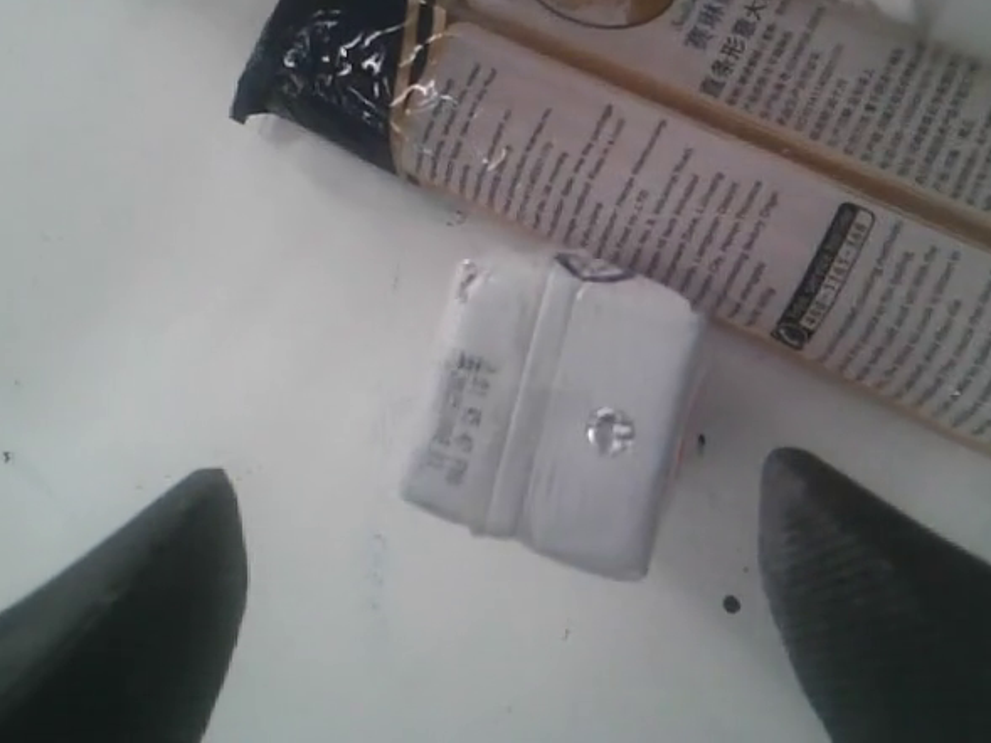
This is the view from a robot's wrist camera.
The sideways correction needed to align the end effector with the small white-blue carton near [554, 414] is 1.0 centimeters to the right.
The sideways correction needed to align the end effector with the long navy packet near [704, 190] is 5.3 centimeters to the right.
The remaining forward travel before the fingers are even with the small white-blue carton near [554, 414] is 1.7 centimeters.
The gripper's vertical error to the small white-blue carton near [554, 414], expressed in its own frame, is 1.1 centimeters up.
To be level with the long navy packet near [704, 190], the gripper must still advance 9.6 centimeters.
To aim directly at the long navy packet near [704, 190], the end effector must shift, in its own camera frame, up.
